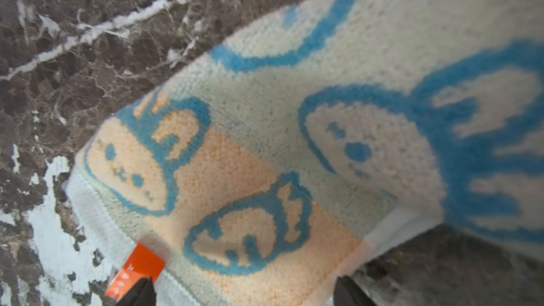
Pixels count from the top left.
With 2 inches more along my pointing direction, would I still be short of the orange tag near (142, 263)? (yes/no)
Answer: No
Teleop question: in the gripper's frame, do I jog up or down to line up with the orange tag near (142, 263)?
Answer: Shift down.
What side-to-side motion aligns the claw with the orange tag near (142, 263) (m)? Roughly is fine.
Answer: That's 0.05 meters to the left.
